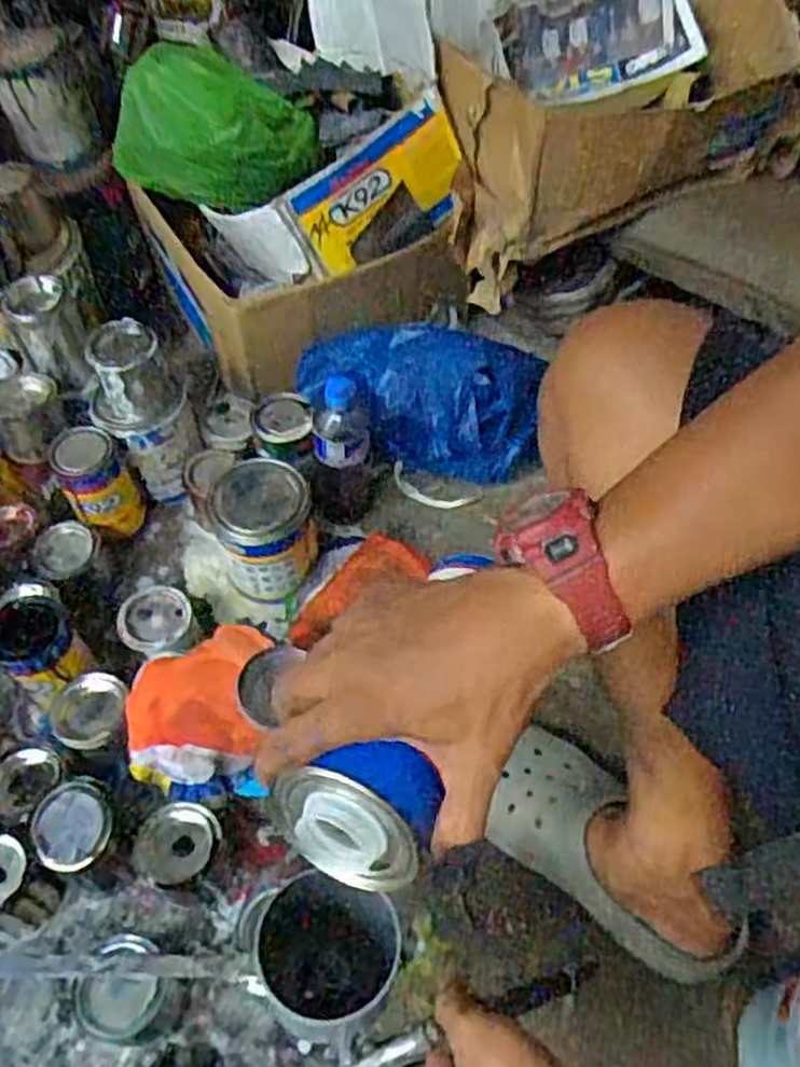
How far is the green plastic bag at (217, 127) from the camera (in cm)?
95.6
